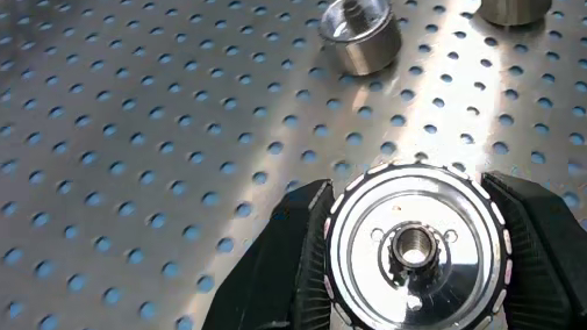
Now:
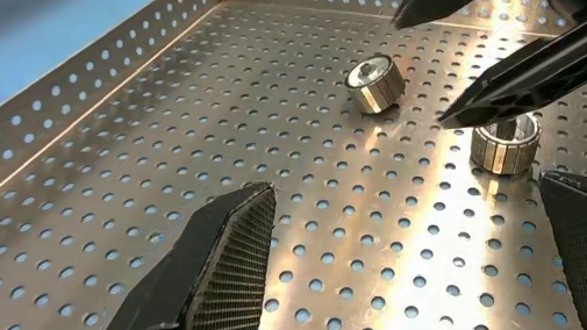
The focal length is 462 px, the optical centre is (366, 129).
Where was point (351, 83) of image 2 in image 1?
out of view
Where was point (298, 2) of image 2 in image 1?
out of view
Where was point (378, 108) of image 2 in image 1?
out of view
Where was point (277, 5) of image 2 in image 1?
out of view
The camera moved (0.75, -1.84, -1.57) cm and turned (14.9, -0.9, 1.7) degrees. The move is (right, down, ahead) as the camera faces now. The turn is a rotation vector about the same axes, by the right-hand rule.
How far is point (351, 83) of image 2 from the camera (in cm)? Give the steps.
Same point in image 1: out of view, so can't triangulate
Estimated depth ≈ 28.9 cm
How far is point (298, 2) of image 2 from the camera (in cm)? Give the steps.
Same point in image 1: out of view, so can't triangulate
Estimated depth ≈ 41.0 cm
